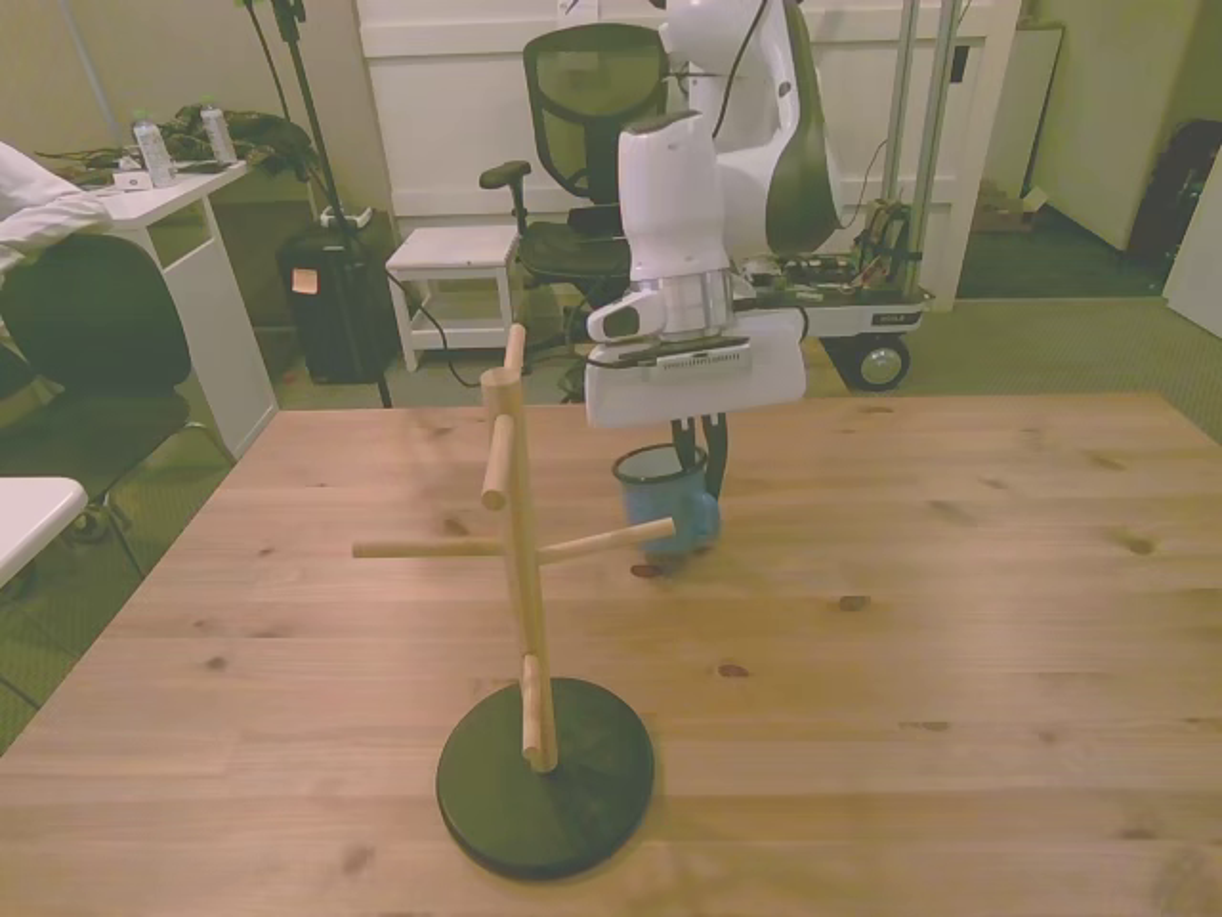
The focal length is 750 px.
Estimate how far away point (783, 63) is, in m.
0.689
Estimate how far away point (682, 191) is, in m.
0.603
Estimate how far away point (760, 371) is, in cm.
67.0
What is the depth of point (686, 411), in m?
0.679
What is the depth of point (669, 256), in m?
0.621
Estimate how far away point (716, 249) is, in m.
0.632
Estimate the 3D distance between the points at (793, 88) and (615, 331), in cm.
27.8
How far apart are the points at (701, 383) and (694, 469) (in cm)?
8.2
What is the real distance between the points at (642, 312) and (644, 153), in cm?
12.5
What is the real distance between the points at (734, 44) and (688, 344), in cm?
31.6
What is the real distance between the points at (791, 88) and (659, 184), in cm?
18.5
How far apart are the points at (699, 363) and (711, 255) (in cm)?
9.5
